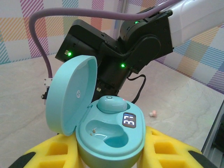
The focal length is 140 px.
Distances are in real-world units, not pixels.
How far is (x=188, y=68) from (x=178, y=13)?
679 millimetres

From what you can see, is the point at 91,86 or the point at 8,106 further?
the point at 8,106

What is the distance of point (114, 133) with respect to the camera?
0.254 feet

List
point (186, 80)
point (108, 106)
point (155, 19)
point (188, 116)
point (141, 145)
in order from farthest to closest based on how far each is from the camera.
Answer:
point (186, 80) > point (188, 116) > point (155, 19) > point (108, 106) > point (141, 145)

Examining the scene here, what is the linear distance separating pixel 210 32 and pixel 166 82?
0.317 m

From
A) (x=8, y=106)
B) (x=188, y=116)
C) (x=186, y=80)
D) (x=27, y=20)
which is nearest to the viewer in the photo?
(x=8, y=106)

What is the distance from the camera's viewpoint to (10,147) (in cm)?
30.3

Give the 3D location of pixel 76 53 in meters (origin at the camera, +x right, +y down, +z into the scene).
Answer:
(-0.050, -0.046, 0.204)

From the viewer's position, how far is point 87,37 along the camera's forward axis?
199 millimetres

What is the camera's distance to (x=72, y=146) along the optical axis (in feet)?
0.215

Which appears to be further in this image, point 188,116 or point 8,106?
point 188,116

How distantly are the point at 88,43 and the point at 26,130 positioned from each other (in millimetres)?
285

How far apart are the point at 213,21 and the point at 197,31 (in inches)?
0.98

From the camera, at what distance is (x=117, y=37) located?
100.6 centimetres

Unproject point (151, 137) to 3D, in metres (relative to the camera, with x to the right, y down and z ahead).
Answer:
(0.022, 0.028, 0.072)

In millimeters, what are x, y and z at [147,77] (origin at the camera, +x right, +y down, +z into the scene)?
(175, -33, 647)

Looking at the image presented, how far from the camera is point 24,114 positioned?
37.6 centimetres

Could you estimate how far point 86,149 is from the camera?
0.064m

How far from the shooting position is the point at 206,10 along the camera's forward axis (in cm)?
18.2

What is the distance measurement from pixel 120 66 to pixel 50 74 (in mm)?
126

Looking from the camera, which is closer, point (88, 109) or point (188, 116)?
point (88, 109)

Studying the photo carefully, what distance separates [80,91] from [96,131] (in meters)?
0.029

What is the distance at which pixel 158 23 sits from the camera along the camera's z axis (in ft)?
0.592
